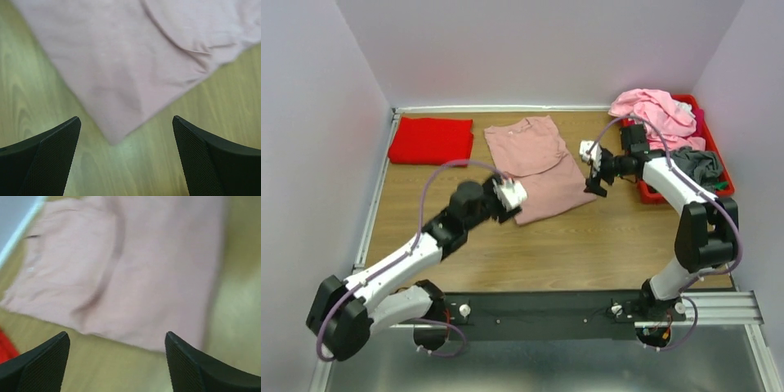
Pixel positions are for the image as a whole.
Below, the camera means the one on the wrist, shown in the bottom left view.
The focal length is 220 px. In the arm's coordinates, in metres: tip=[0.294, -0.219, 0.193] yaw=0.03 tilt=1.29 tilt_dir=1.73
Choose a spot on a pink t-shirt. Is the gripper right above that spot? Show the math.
Pink t-shirt: at (129, 267)
Going straight down, the gripper lands at: (175, 366)
Gap right in the image ≈ -0.059 m
Gap up in the image ≈ 0.163 m
Image right, in the arm's axes = (cos(yaw), sin(yaw)) = (cos(0.03), sin(0.03)) = (1.000, 0.030)
Image up, in the arm's axes = (-sin(yaw), cos(yaw)) = (-0.030, 1.000)
Move = gap right × image right + gap up × image up = -0.059 × (1.000, 0.030) + 0.163 × (-0.030, 1.000) = (-0.064, 0.161) m
New position = tip + move = (0.294, -0.219) + (-0.064, 0.161) = (0.230, -0.058) m
Length of the move = √((-0.064)² + 0.161²) = 0.173 m
Lined up (within 0.02 m)? 0.173 ≥ 0.02, so no
